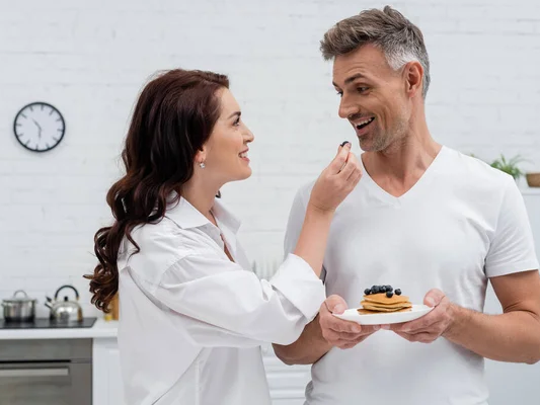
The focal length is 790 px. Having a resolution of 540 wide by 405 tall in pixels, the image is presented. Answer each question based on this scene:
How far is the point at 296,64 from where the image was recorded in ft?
16.5

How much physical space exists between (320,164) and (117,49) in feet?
4.80

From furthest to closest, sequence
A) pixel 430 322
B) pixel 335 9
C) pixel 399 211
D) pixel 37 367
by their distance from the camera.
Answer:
pixel 335 9, pixel 37 367, pixel 399 211, pixel 430 322

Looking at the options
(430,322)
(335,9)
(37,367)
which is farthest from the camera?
(335,9)

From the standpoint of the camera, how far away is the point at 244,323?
5.63ft

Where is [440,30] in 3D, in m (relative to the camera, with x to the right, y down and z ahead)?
(1.11, -1.12, 5.13)

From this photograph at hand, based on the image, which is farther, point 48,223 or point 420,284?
point 48,223

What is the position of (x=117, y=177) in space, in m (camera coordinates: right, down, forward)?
(-0.95, -0.15, 4.90)

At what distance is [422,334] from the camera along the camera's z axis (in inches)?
63.8

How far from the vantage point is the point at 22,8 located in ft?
16.0

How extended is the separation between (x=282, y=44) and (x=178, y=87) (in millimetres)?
3175

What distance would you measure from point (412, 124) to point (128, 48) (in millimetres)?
3275

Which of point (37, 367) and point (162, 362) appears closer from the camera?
point (162, 362)

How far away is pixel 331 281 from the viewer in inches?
76.8

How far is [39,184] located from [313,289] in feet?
11.3

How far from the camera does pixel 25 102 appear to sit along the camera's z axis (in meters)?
4.87

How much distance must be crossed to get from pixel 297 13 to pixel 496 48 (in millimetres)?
1336

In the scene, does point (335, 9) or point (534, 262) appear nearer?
point (534, 262)

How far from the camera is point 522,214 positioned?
1.87m

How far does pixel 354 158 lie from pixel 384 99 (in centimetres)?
16

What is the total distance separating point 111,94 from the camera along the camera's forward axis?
193 inches

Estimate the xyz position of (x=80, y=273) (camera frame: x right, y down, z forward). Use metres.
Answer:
(-1.17, 0.44, 4.86)

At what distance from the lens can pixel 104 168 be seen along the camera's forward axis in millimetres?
4906
